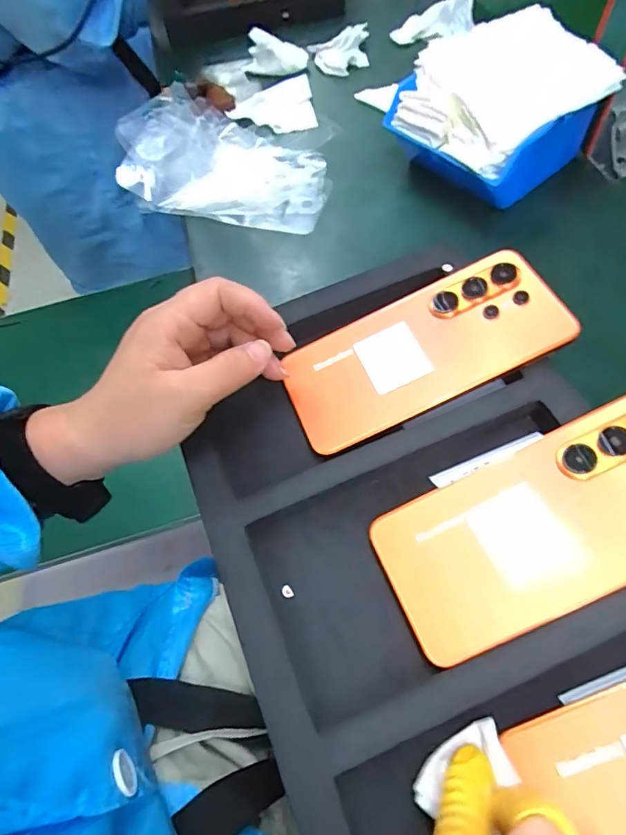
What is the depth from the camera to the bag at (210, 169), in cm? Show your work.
Edge pixels: (117, 123), (317, 222)
Real size across the view ~ 19.9 cm
Apparent size = sqrt((317 - 117)**2 + (222 - 123)**2) = 223 px
Focal length ~ 480 px
Distance from the camera = focal length * real size / apparent size = 480 * 19.9 / 223 = 42.8 cm
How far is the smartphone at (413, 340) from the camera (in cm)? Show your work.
Edge pixels: (295, 410), (551, 290)
Real size across the view ~ 17.3 cm
Apparent size = sqrt((551 - 295)**2 + (410 - 290)**2) = 283 px
Distance from the camera = focal length * real size / apparent size = 480 * 17.3 / 283 = 29.3 cm
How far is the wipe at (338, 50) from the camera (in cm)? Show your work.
Edge pixels: (314, 62), (369, 34)
Real size across the view ~ 6.7 cm
Apparent size = sqrt((369 - 314)**2 + (62 - 34)**2) = 62 px
Distance from the camera = focal length * real size / apparent size = 480 * 6.7 / 62 = 51.9 cm
